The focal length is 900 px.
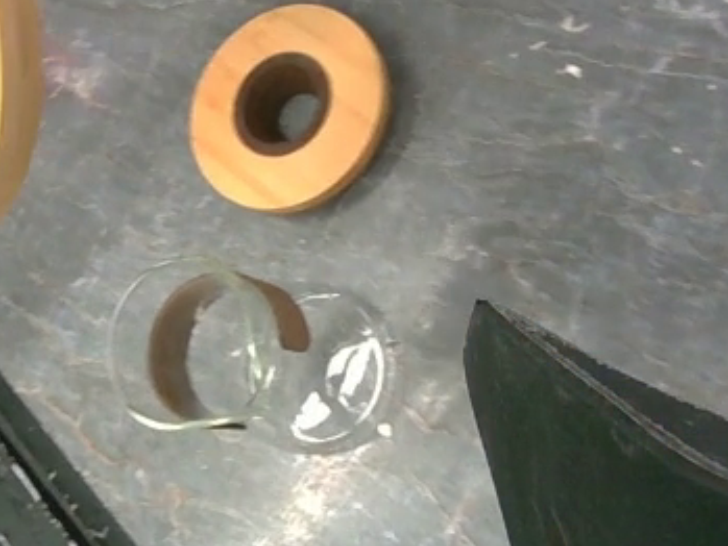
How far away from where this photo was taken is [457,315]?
18.34 inches

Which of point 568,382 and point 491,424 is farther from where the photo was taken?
point 491,424

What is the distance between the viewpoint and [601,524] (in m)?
0.10

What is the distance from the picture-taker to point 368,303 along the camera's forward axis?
1.592 ft

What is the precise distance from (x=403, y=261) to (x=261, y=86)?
13.2 cm

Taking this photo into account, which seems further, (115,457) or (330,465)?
(115,457)

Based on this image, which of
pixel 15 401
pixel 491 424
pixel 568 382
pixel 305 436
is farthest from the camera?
pixel 15 401

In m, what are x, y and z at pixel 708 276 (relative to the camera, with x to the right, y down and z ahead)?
(0.150, 0.000, 0.426)

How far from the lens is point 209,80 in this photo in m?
0.52

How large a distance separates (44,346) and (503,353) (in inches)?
19.21

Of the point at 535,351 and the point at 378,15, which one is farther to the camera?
the point at 378,15

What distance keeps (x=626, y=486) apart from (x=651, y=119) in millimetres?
377

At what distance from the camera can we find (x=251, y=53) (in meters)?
0.51

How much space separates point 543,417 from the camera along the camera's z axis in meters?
0.12

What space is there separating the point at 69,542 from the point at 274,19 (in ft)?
1.10

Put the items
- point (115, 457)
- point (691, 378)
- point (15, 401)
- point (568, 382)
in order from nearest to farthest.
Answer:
point (568, 382) → point (691, 378) → point (115, 457) → point (15, 401)

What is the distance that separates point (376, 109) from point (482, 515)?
0.683 feet

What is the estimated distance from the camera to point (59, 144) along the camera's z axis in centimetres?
59.2

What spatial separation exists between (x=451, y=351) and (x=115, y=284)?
0.22 m

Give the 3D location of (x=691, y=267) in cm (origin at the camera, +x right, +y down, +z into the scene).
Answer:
(14.4, -0.3, 42.9)

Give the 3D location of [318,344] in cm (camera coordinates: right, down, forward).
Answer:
(-2.7, 3.8, 49.2)

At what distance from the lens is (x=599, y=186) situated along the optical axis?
0.45 m

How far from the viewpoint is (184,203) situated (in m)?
0.54
